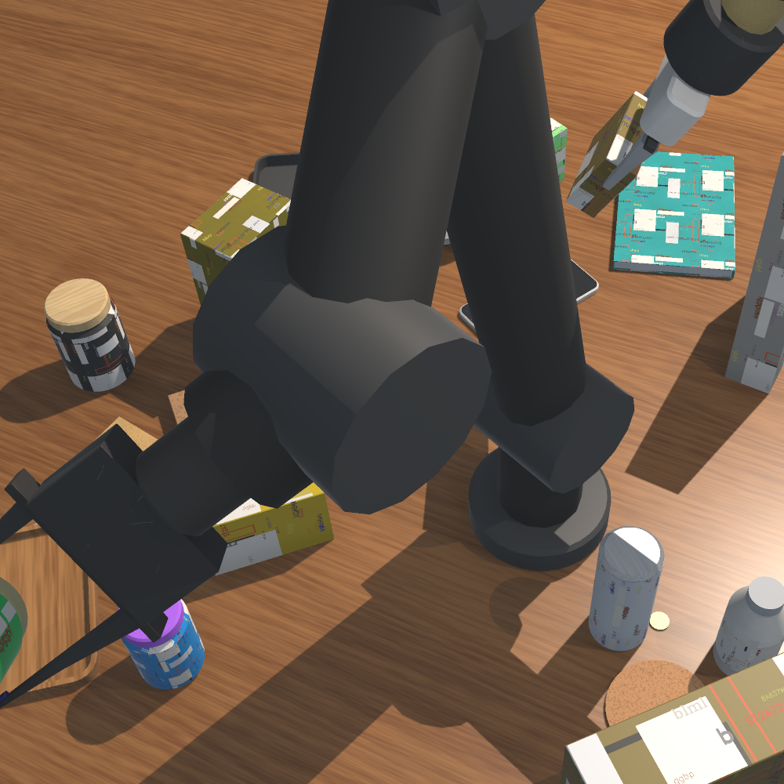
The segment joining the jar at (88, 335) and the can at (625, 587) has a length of 23.8 inches.
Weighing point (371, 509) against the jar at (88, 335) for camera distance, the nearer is point (371, 509).
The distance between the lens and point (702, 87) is 33.3 inches.
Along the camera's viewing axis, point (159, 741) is 39.1 inches out.
